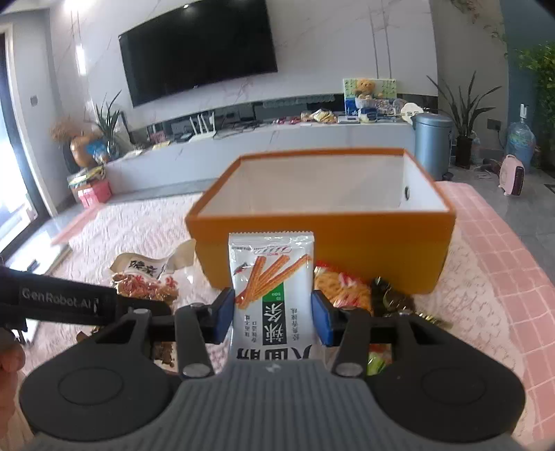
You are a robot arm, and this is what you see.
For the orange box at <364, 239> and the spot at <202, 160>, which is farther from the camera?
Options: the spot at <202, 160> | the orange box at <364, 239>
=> the spot at <202, 160>
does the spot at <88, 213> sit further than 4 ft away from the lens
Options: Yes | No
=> No
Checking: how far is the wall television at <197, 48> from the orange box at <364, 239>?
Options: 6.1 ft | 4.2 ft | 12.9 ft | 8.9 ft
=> 6.1 ft
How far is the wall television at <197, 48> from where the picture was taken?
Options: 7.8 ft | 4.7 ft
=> 4.7 ft
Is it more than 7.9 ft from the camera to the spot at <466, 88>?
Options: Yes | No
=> No
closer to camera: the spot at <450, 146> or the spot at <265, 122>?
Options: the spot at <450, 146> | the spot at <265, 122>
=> the spot at <450, 146>
